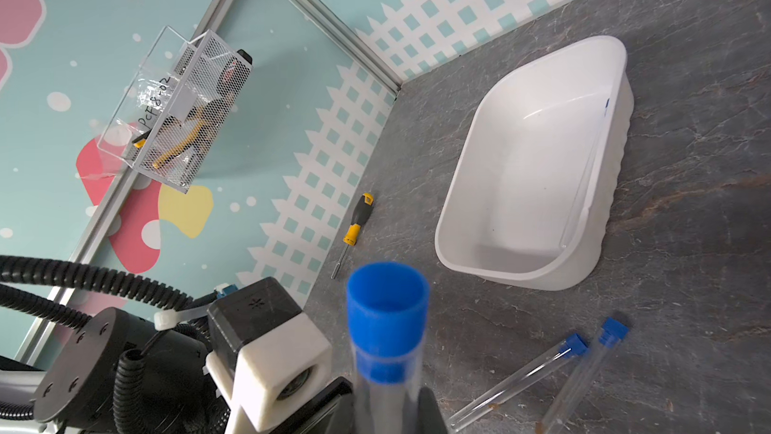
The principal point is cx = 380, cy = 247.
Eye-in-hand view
(1) Vector, fingertips to the tubbed test tube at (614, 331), camera axes x right, y down, z forward, cm.
Solution: (18.6, 1.8, 15.6)
